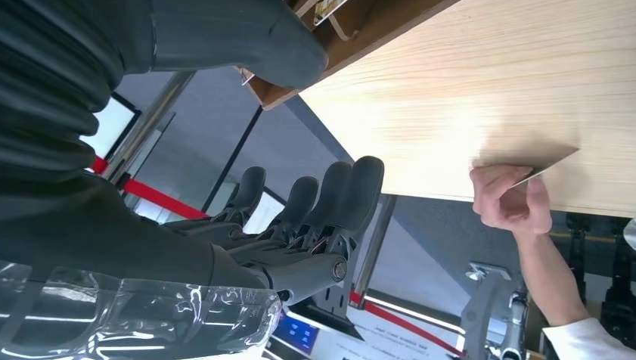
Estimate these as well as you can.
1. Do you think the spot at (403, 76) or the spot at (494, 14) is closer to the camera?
spot at (494, 14)
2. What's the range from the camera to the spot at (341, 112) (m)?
0.47
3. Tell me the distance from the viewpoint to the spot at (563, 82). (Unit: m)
0.29
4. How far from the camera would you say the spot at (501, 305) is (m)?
3.21
